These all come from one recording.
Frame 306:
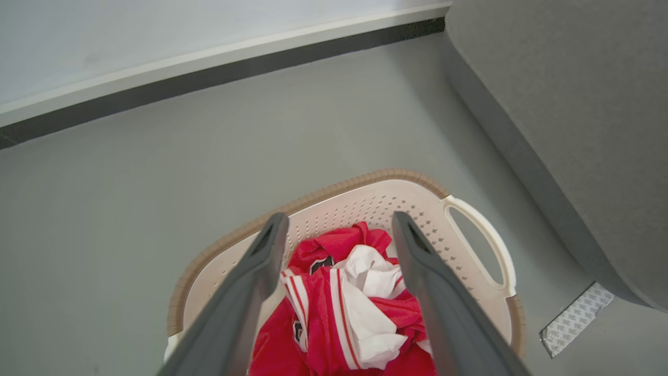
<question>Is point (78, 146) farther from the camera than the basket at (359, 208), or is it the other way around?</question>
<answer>Point (78, 146) is further.</answer>
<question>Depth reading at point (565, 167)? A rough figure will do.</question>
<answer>34 cm or so.</answer>
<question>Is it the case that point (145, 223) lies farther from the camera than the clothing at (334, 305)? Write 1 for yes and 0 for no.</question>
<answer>1</answer>
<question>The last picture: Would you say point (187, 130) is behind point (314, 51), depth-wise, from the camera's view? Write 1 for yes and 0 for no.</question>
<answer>0</answer>
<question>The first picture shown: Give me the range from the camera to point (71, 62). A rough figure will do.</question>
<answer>Around 34 cm.</answer>
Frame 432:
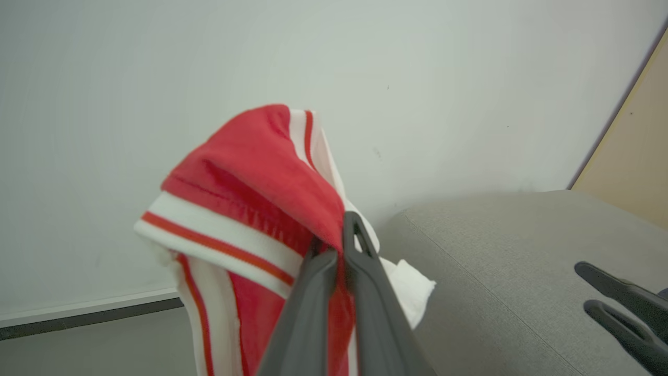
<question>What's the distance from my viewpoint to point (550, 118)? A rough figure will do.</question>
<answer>That's 100 cm.</answer>
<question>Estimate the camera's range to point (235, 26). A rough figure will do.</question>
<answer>Maybe 42 cm.</answer>
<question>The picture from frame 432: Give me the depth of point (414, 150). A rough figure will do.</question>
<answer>About 75 cm from the camera.</answer>
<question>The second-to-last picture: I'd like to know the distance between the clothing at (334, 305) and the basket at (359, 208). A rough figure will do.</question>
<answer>I'd say 12 cm.</answer>
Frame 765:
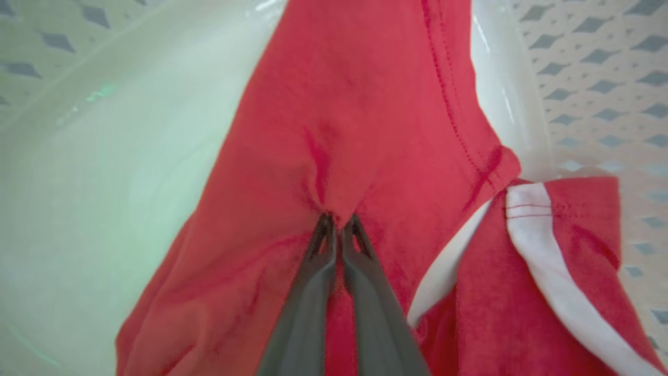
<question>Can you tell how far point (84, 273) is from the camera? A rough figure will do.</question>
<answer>I'd say 10 cm.</answer>
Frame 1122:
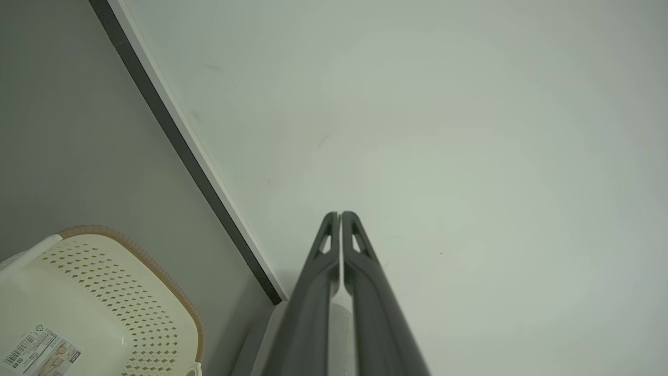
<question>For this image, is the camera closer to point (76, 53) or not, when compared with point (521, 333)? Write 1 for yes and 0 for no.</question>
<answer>1</answer>
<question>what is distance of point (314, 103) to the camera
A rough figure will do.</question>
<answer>About 54 cm.</answer>
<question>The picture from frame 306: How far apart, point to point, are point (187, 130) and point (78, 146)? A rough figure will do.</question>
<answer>Straight line: 17 cm.</answer>
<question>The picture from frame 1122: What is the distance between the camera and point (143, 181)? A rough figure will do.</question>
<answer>About 54 cm from the camera.</answer>
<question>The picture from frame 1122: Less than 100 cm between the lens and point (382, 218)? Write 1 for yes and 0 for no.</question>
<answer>1</answer>
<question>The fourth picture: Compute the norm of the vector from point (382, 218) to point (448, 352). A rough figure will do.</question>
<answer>About 70 cm, straight-line.</answer>
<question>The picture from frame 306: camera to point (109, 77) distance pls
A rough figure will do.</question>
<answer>Looks like 38 cm.</answer>
